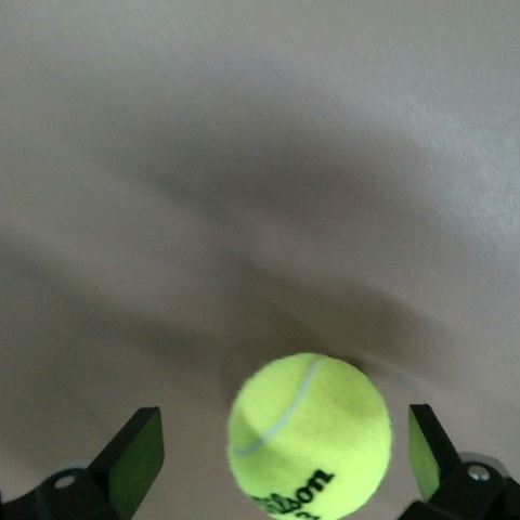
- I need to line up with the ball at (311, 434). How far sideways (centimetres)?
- Right: 1.0 cm.
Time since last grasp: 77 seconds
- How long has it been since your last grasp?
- It has been 77 seconds since my last grasp.
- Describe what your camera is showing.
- A yellow-green Wilson tennis ball sits on a plain greyish surface between two black gripper fingers with green pads, with soft shadows behind it.
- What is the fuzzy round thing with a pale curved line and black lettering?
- A tennis ball.
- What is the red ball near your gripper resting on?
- The ball is yellow-green, not red; it's on a plain greyish surface.
